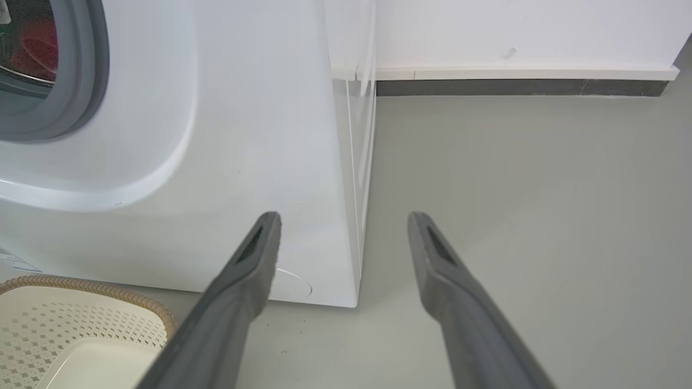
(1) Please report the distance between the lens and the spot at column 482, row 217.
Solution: 58.0 centimetres
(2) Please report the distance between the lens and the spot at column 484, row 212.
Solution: 58.7 centimetres
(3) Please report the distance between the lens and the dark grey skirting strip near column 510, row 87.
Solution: 79.2 centimetres
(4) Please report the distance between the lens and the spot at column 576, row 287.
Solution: 47.8 centimetres
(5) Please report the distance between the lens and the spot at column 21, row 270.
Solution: 55.5 centimetres
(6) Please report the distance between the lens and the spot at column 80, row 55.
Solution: 21.3 centimetres
